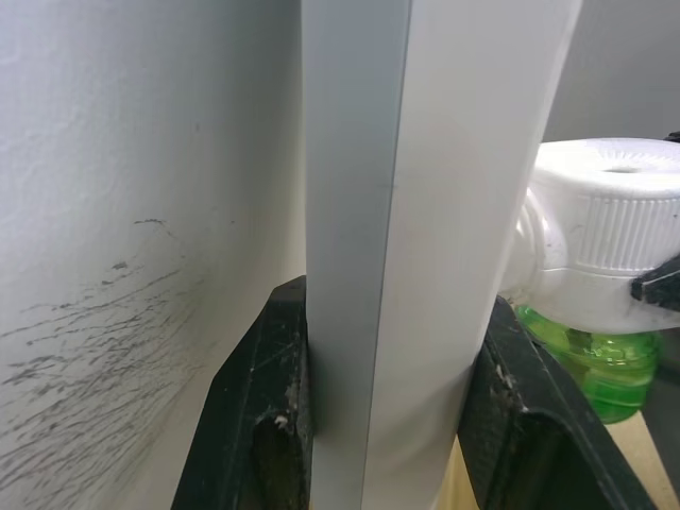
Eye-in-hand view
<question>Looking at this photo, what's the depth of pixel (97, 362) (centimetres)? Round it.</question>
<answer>8 cm</answer>
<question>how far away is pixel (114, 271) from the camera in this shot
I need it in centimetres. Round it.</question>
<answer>7 cm</answer>
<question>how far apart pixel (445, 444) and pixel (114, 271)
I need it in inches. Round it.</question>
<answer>3 in</answer>
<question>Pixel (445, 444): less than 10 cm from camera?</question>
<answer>yes</answer>
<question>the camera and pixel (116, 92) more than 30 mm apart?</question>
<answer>yes</answer>
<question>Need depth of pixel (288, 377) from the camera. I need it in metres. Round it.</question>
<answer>0.06 m</answer>
